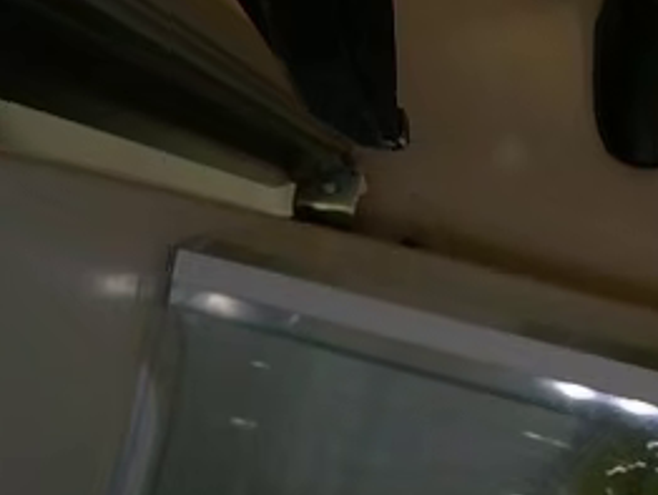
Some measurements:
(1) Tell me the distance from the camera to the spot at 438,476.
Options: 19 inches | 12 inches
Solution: 19 inches
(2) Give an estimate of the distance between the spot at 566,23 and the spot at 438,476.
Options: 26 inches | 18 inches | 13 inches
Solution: 13 inches
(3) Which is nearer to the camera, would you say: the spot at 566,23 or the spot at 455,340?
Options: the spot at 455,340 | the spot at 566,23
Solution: the spot at 455,340
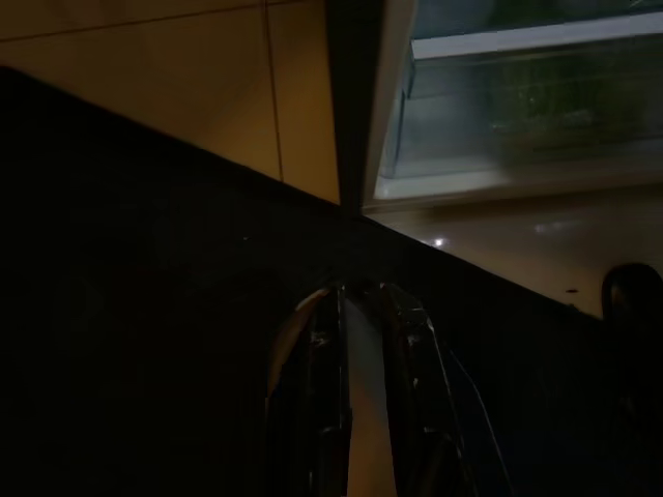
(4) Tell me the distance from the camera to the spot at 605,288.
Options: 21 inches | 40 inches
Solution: 21 inches
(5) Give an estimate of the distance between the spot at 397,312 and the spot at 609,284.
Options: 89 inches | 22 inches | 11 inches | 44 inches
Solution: 22 inches
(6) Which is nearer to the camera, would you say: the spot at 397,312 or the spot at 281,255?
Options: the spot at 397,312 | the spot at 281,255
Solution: the spot at 397,312
